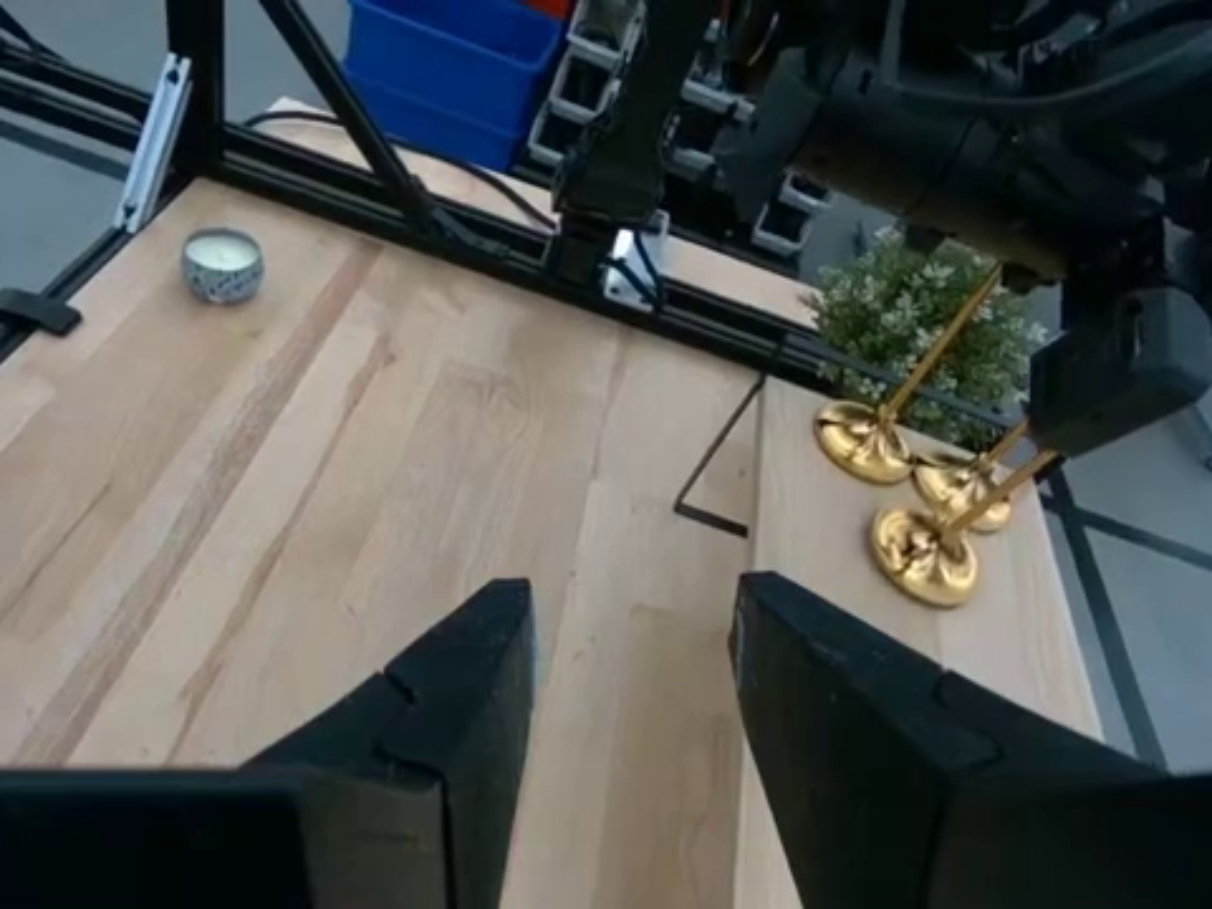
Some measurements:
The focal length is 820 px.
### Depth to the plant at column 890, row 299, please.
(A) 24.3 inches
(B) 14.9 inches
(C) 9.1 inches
A

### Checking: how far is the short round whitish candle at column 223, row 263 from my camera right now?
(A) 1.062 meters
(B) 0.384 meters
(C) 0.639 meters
C

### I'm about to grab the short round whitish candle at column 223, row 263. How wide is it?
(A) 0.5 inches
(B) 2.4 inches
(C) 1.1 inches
B

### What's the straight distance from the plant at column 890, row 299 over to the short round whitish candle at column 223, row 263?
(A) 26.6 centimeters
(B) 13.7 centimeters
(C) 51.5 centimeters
C

